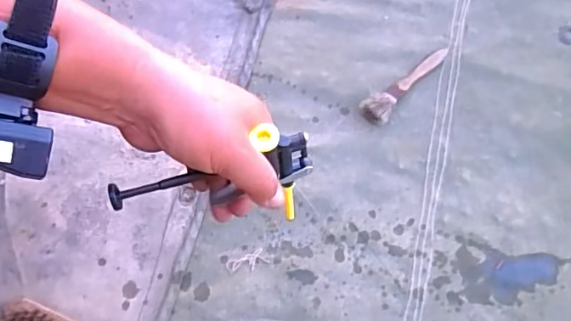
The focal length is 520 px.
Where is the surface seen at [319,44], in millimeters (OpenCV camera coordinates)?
(45, -159, 745)

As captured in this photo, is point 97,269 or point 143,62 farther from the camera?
point 97,269

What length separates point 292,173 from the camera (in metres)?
0.405

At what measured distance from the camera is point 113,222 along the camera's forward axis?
24.36 inches

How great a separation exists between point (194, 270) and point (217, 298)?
4.4cm

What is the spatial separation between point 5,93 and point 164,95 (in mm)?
92

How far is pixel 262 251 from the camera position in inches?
24.65

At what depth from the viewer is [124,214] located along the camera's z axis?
0.625 metres

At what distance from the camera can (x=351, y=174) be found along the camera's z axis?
676 millimetres

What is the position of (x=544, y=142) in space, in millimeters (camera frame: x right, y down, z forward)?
(325, -21, 708)

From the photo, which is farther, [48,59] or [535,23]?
[535,23]

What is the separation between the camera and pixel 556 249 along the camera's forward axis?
657 mm

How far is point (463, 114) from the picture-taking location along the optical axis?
718 mm

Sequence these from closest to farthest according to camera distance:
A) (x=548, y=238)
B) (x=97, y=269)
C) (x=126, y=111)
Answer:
(x=126, y=111)
(x=97, y=269)
(x=548, y=238)

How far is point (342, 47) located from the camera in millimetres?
744

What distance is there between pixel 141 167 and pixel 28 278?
7.48 inches

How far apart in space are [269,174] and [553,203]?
47.1cm

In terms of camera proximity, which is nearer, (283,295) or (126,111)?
(126,111)

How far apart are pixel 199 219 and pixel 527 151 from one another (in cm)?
42.2

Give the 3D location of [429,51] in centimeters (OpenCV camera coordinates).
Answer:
(19.2, -14.7, 74.9)

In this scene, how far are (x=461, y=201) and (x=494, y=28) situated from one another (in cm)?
26.1

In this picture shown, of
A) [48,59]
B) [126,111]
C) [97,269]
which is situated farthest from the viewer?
[97,269]

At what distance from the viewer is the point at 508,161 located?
0.696 m
